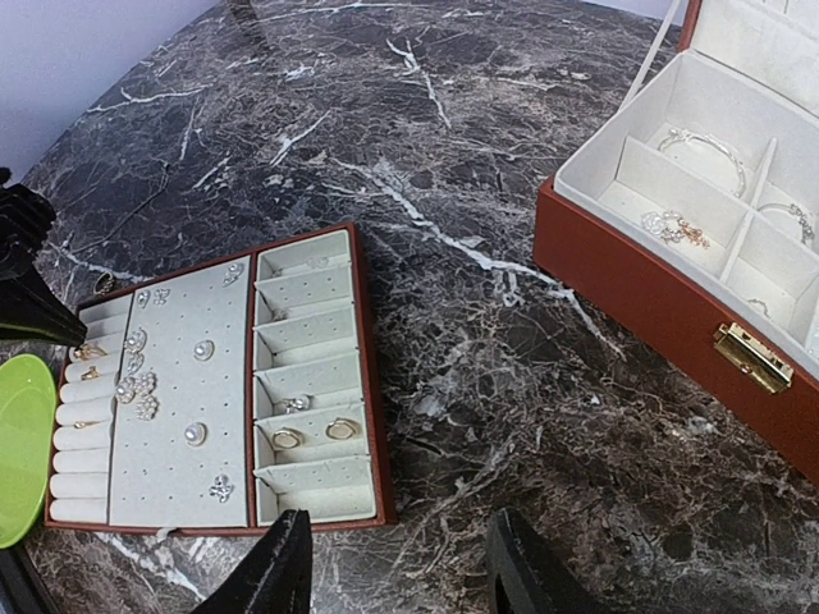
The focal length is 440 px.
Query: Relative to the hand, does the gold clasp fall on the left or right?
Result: right
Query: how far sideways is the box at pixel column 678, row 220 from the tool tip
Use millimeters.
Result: 161 to the right
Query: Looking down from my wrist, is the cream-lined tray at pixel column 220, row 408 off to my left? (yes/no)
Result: yes
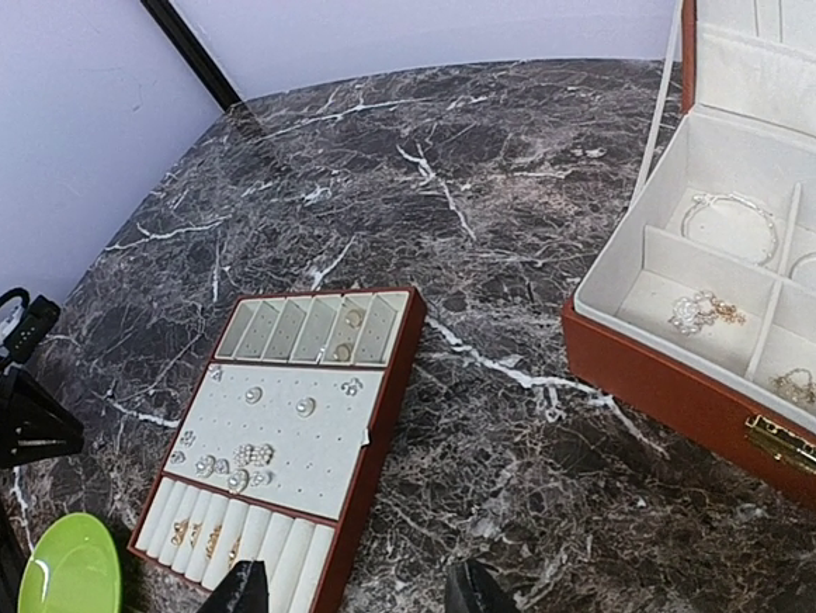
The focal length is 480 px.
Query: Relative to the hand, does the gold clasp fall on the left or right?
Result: right
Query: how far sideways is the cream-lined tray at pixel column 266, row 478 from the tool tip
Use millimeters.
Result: 52 to the left
